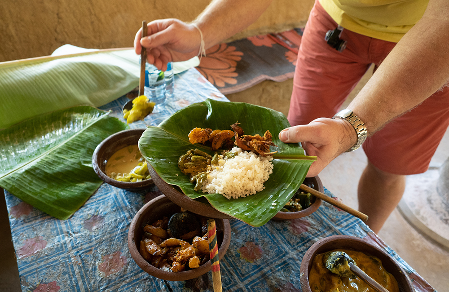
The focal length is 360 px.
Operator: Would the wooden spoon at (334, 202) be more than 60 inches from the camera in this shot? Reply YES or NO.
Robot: NO
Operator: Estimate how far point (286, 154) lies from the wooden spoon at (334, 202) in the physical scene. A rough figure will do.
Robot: approximately 6 inches
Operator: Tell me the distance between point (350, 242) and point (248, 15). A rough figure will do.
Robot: approximately 27 inches
